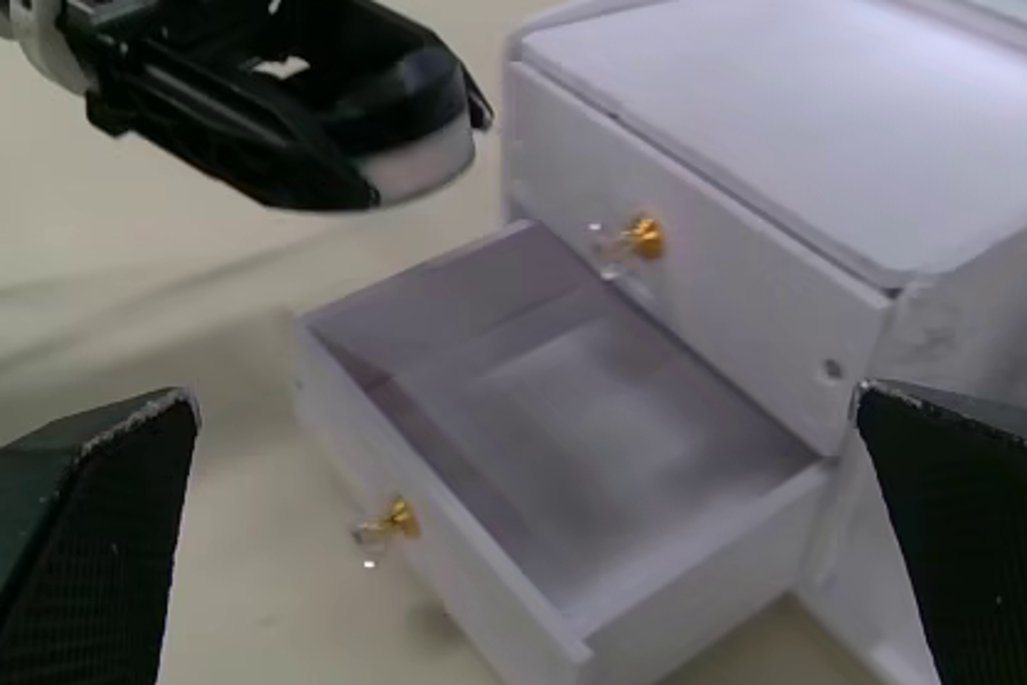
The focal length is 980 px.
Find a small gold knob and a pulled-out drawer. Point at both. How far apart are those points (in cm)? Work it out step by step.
Small gold knob: at (397, 523), depth: about 28.1 cm
Pulled-out drawer: at (604, 508), depth: about 31.2 cm
Difference across the image: about 6.5 cm
Depth difference = 31.2 - 28.1 = 3.1 cm
Total distance = sqrt(difference across the image^2 + depth difference^2) = sqrt(6.5^2 + 3.1^2) = 7.2 cm
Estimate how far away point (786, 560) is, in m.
0.28
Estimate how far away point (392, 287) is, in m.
0.32
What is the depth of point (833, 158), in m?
0.25
